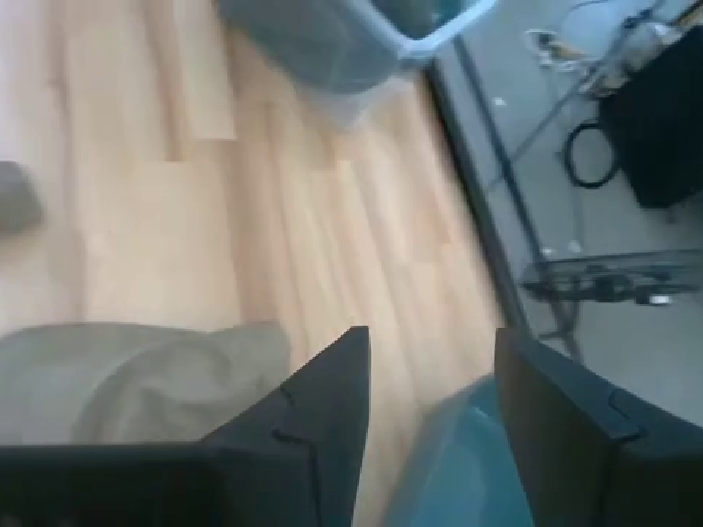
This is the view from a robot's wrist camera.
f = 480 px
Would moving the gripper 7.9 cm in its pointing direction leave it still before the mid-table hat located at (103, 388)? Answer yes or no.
yes
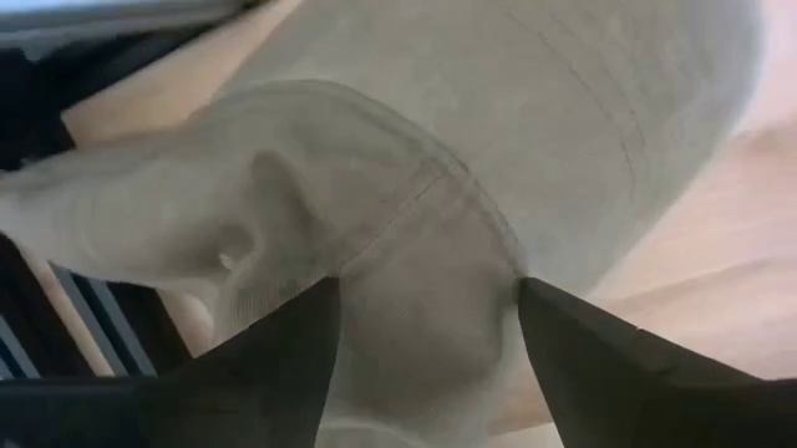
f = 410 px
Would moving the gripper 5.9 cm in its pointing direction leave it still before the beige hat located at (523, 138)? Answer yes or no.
no
